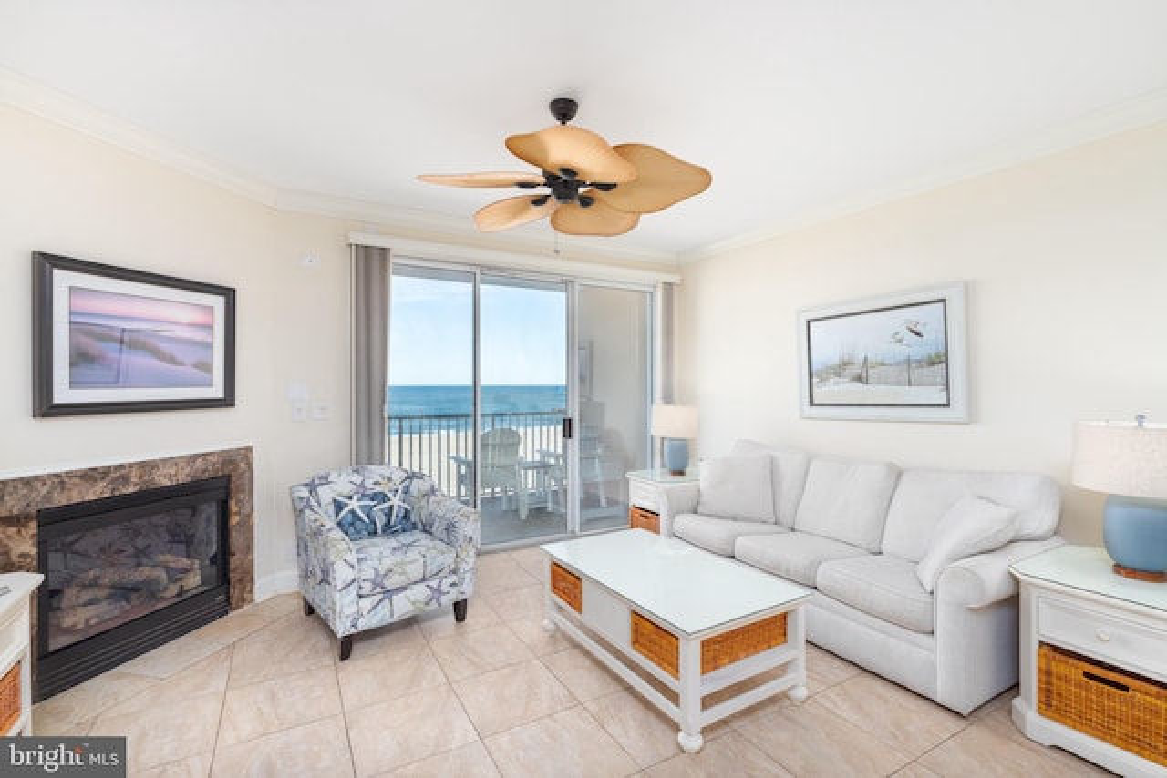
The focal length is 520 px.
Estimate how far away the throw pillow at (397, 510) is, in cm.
321.9
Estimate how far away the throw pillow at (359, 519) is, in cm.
308.4
